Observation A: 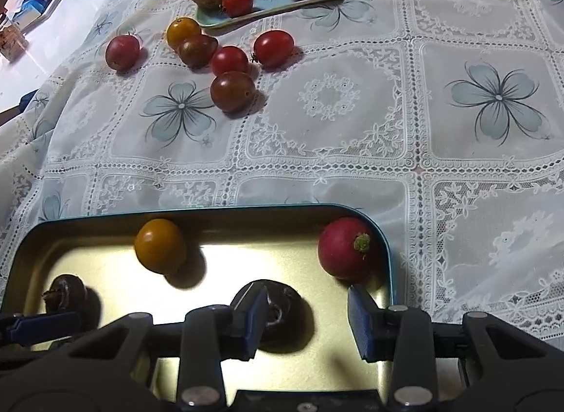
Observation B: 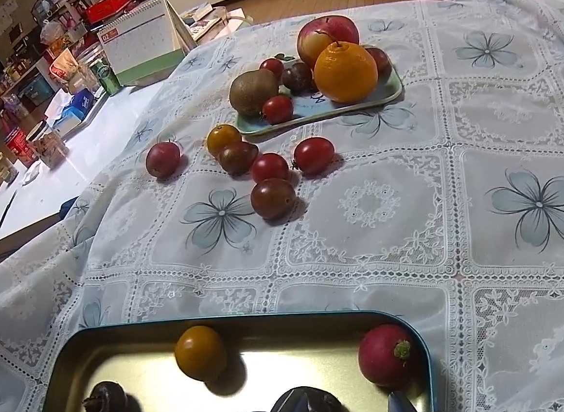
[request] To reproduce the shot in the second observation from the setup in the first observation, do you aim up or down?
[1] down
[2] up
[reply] [2] up
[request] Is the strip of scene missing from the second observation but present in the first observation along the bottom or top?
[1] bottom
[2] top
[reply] [1] bottom
